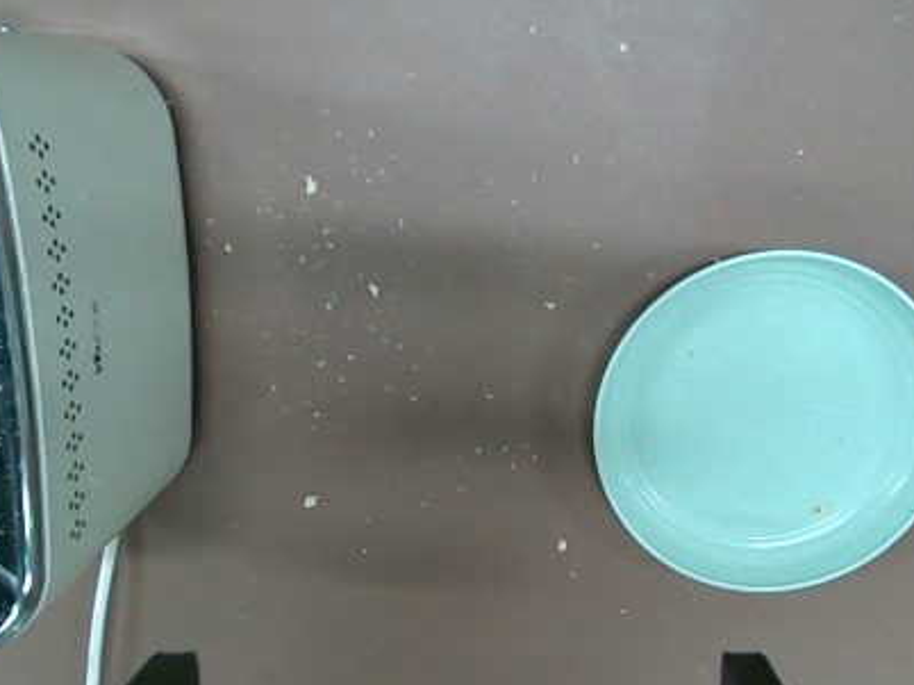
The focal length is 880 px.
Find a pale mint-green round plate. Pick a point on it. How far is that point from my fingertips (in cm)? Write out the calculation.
Where the fingertips would meet: at (463, 671), depth ≈ 16.4 cm
Pale mint-green round plate: at (776, 413), depth ≈ 50.1 cm
Ahead = object depth − fingertip depth = 50.1 − 16.4 = 33.7 cm
Right of the fingertips ≈ 15.7 cm
Down from the fingertips ≈ -1.9 cm
Distance = √(ahead² + right² + down²) = √(33.7² + 15.7² + (-1.9)²) = 37.2 cm
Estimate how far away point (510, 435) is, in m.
0.513
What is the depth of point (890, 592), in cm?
53.7
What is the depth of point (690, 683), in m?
0.554
